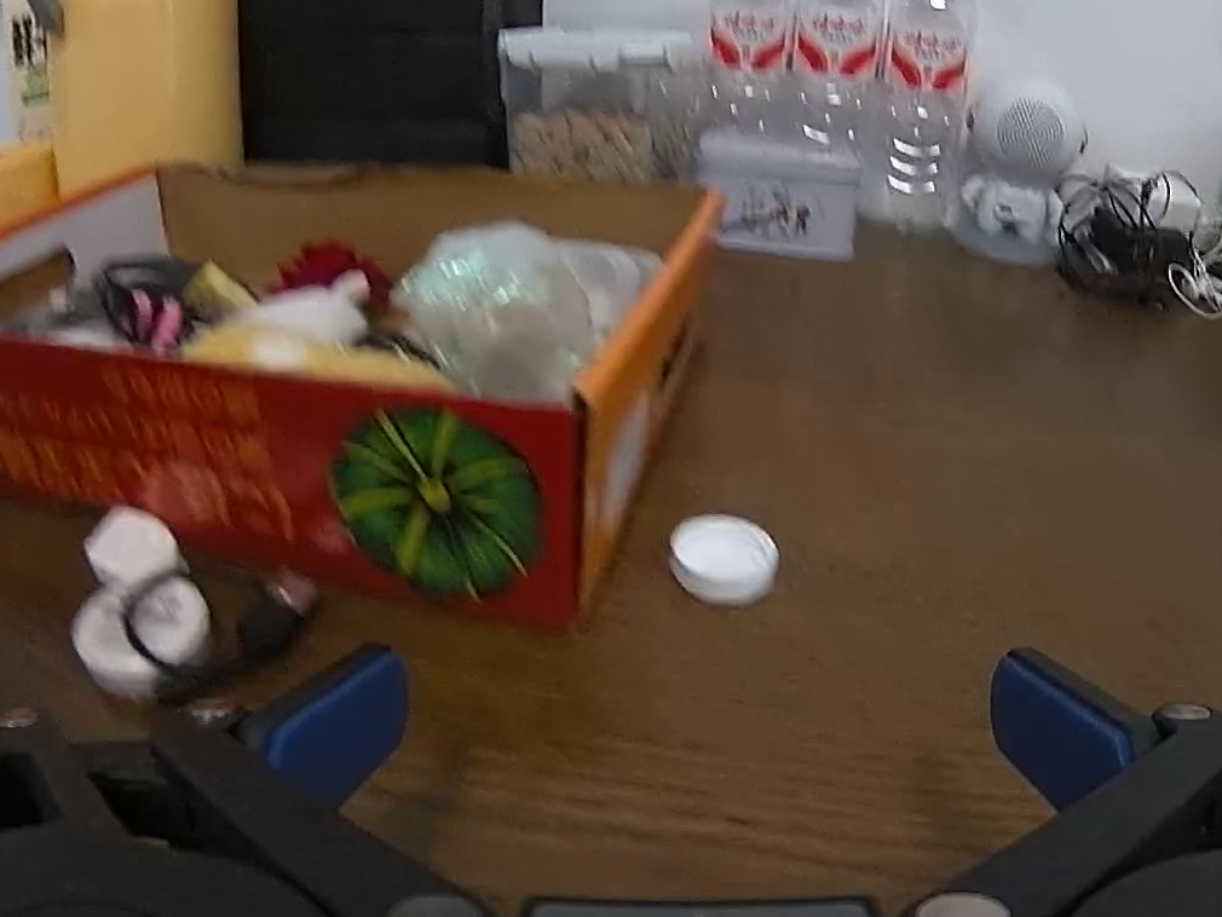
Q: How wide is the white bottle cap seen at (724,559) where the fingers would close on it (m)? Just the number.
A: 0.031
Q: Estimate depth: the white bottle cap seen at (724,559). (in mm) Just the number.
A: 256
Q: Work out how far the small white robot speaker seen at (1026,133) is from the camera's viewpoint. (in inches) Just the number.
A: 22.1
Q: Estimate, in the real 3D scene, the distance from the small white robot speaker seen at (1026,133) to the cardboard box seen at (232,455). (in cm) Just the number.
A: 53.1
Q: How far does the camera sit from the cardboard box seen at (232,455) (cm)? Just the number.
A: 22.1
